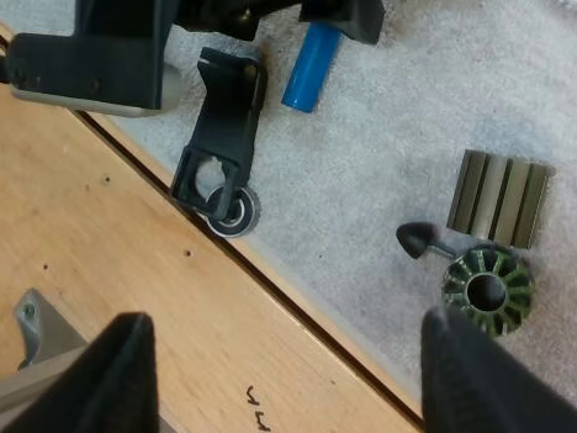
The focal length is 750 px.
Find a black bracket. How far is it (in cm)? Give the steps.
Position in the image: (223, 136)
Endpoints: (203, 213), (237, 57)
Apparent size = sqrt((237 - 203)^2 + (213 - 57)^2) = 160 px
Real size: about 9.1 cm
Distance = focal length * real size / apparent size = 750 * 9.1 / 160 = 42.7 cm
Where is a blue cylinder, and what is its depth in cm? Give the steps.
Position in the image: (322, 38)
Endpoints: (297, 61), (327, 73)
Apparent size = sqrt((327 - 297)^2 + (73 - 61)^2) = 32 px
Real size: about 1.8 cm
Distance = focal length * real size / apparent size = 750 * 1.8 / 32 = 42.2 cm
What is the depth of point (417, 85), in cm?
40.2
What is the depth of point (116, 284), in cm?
45.5
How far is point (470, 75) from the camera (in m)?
0.393
